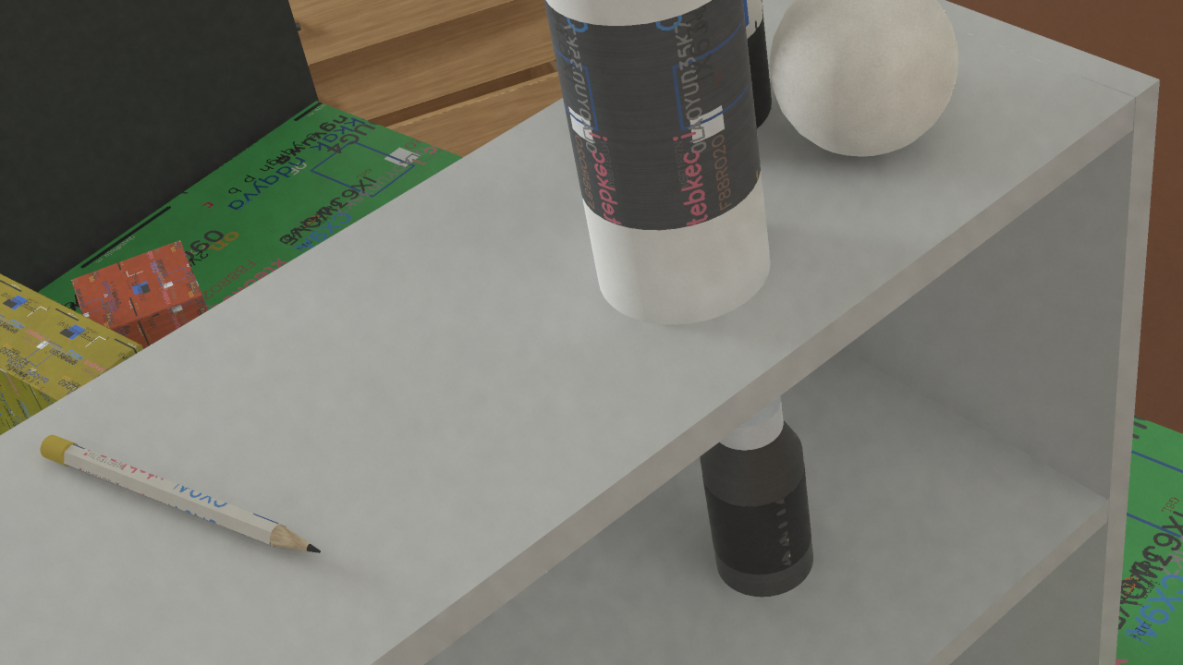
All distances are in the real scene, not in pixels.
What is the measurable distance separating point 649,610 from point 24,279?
2.767 feet

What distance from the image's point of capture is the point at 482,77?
2508 millimetres

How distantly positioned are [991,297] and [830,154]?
161 millimetres

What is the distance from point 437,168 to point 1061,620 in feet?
2.54

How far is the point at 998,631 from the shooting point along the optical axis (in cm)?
89.1

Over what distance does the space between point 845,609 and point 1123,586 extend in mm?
343

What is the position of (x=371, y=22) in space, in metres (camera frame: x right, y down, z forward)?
(-0.299, -0.422, 2.304)

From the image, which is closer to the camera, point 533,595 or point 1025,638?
point 533,595

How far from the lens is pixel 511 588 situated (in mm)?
501

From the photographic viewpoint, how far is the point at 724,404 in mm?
533

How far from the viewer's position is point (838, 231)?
589mm

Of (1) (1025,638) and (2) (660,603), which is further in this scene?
(1) (1025,638)

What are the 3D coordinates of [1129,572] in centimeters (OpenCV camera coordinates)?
(32.3, 14.4, 101.6)

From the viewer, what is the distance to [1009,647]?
2.924ft

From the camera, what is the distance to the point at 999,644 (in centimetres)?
89.7

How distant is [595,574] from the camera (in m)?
0.77

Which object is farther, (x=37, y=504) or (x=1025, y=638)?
(x=1025, y=638)
